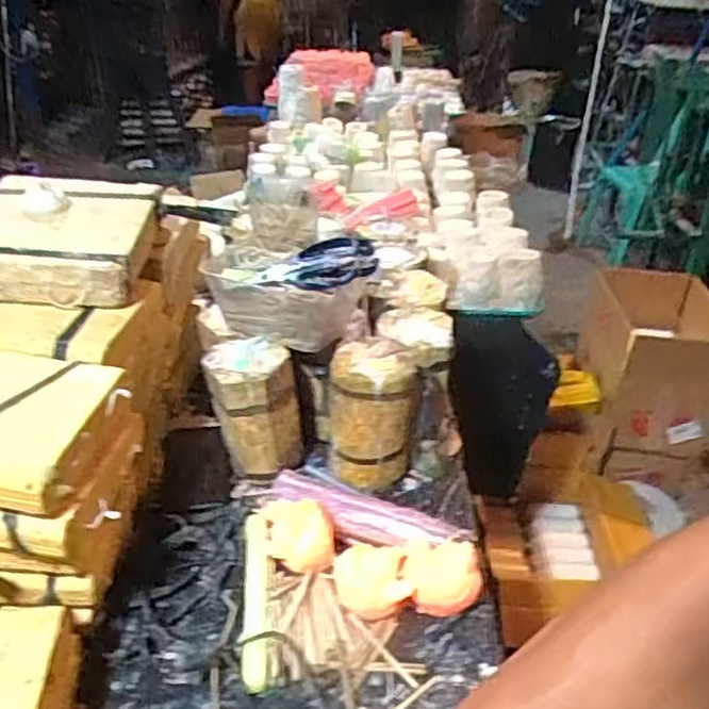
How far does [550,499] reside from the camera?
1693 mm

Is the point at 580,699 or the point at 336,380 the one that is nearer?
the point at 580,699

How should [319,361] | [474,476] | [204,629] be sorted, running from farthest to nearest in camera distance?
[474,476] > [319,361] > [204,629]

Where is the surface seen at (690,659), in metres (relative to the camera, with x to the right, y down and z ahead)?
(0.166, 0.150, 0.356)

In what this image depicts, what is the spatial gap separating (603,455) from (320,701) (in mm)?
1221

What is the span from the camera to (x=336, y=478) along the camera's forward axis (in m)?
0.838

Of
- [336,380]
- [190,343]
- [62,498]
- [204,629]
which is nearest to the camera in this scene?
[62,498]

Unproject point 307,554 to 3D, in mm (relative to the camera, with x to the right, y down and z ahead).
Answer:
(-46, 193, 697)

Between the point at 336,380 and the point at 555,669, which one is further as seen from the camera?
the point at 336,380

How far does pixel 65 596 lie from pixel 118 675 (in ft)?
0.273

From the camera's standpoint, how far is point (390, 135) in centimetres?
184.4

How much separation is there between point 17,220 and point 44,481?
13.98 inches

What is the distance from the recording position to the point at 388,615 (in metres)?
0.673

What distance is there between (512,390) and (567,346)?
1.233 meters

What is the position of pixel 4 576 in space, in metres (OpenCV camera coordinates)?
(-0.293, 0.186, 0.604)

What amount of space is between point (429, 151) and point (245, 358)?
1172 millimetres

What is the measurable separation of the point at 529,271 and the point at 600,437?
62.0 cm

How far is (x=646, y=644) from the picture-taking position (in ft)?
1.187

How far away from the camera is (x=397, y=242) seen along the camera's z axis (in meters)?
1.021

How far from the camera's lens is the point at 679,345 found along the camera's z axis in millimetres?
1678

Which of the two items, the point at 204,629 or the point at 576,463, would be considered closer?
the point at 204,629

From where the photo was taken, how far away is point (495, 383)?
1.269 meters

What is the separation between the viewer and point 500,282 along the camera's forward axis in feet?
4.036
